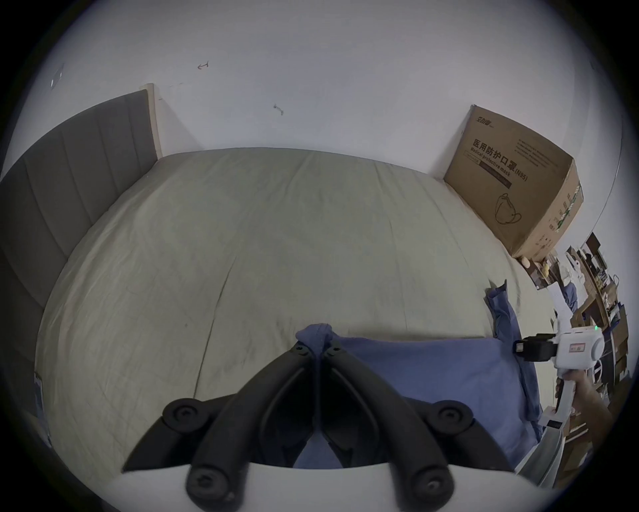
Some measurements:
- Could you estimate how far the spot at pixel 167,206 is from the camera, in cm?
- 35.4 cm
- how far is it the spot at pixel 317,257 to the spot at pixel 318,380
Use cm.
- 24.0 cm
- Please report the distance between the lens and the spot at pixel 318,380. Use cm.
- 8.7 cm
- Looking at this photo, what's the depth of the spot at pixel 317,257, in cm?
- 31.8 cm
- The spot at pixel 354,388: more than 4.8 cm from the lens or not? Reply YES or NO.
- YES
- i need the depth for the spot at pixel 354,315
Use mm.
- 256 mm
